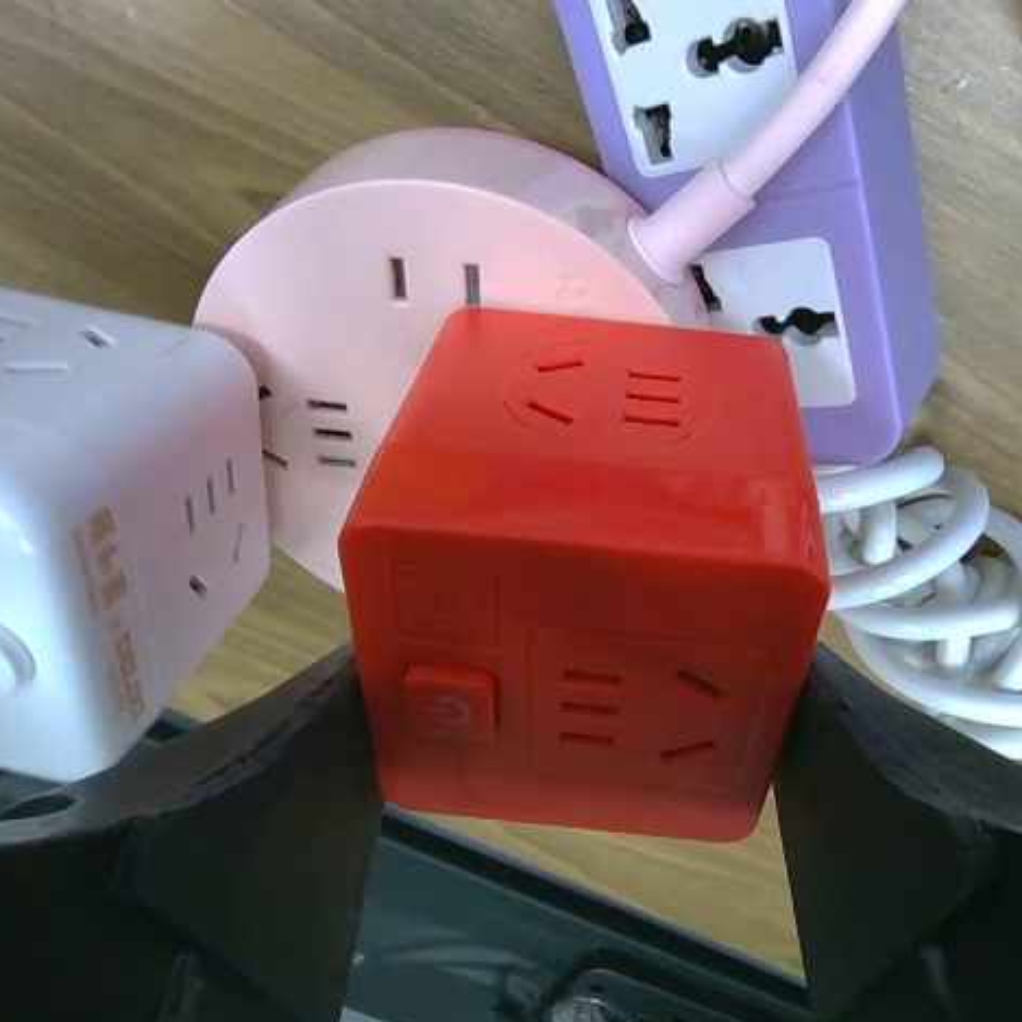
The red cube socket width?
Answer:
Approx. 2.3in
